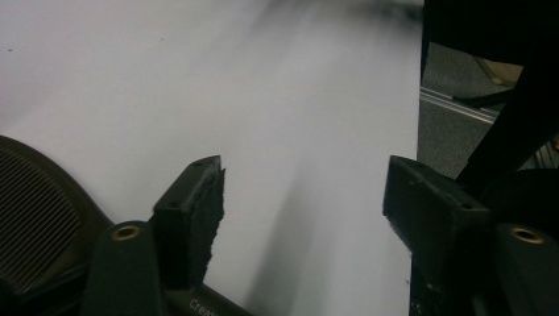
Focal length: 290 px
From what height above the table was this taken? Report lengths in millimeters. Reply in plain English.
It's 149 mm up.
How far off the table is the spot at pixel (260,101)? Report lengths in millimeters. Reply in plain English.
Its height is 0 mm.
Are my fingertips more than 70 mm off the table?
no
